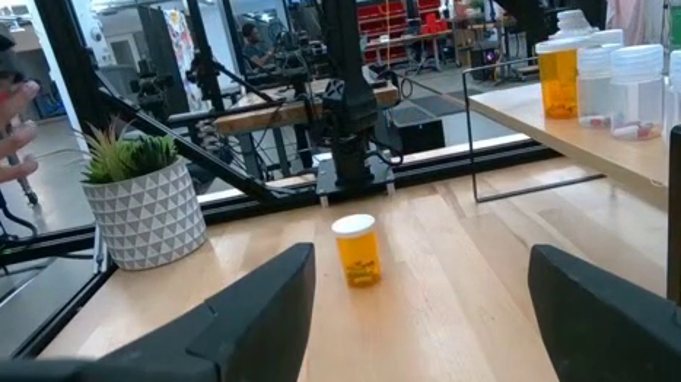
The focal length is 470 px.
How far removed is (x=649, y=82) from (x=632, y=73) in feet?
0.042

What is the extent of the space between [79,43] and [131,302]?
32.5 cm

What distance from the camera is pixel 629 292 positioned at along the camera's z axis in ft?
0.250

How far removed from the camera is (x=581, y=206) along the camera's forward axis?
583mm

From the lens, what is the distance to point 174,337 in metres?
0.066

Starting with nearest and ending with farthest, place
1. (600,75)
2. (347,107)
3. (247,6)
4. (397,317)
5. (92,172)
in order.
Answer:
(600,75), (397,317), (92,172), (347,107), (247,6)

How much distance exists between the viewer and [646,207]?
21.23 inches

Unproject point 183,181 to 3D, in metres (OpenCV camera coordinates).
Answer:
(-0.215, -0.013, 0.674)

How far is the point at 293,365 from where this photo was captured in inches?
3.60

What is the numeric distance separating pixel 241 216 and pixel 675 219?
655 millimetres

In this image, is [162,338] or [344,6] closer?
[162,338]

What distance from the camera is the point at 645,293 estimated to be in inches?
2.98

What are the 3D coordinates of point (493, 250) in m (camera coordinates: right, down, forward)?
(0.174, 0.067, 0.523)

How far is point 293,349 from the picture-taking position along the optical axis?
0.091m

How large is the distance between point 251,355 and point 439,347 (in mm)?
343

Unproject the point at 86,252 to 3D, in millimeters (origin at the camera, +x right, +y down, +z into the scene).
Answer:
(-386, 95, 757)

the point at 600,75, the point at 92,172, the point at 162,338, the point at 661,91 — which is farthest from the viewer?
the point at 92,172

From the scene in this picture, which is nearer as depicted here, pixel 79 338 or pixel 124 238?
pixel 79 338

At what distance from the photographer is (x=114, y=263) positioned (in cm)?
69.5

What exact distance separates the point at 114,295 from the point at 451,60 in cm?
379.7

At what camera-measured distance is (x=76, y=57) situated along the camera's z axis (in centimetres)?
61.0

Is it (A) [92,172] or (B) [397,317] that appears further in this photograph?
(A) [92,172]

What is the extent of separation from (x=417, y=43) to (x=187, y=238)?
3.625m
